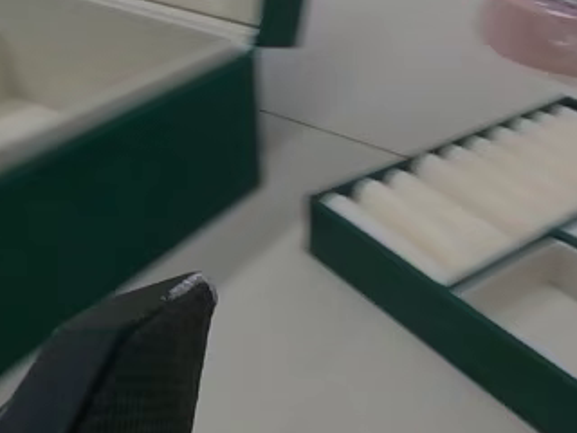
excess range of pixel <345, 159> relative to pixel <13, 166> (cm): 11.6
depth reading for pixel <482, 298> (cm): 21.3
farther item, pixel <103, 60> vs pixel <437, 215>: pixel <103, 60>
viewer distance to pixel <576, 258> (cm): 22.0
measured distance pixel <437, 215> to pixel <345, 159> (cm): 8.3
pixel <174, 365> depth (cm): 8.7
